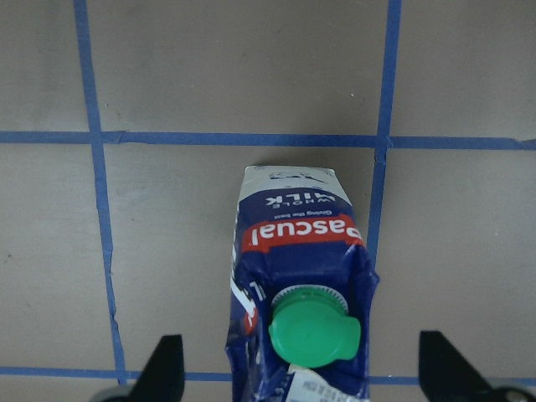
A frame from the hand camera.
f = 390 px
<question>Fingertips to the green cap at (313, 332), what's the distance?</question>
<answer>1.3 cm</answer>
